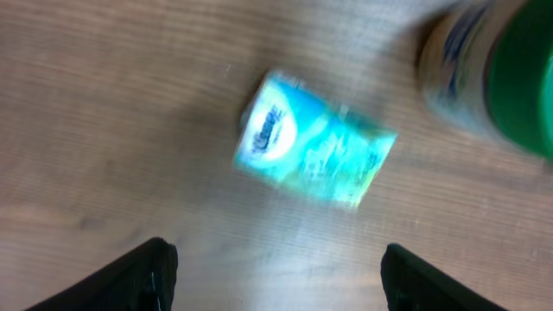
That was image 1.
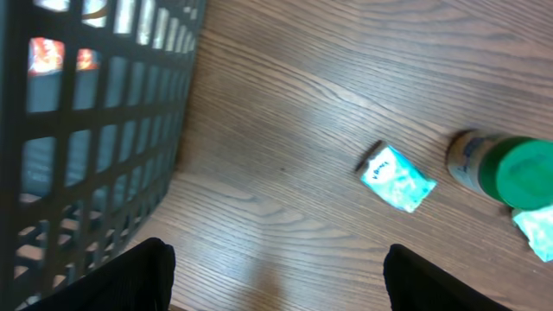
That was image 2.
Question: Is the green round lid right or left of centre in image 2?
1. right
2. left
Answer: 1

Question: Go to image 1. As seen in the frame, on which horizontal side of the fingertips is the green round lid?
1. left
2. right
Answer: 2

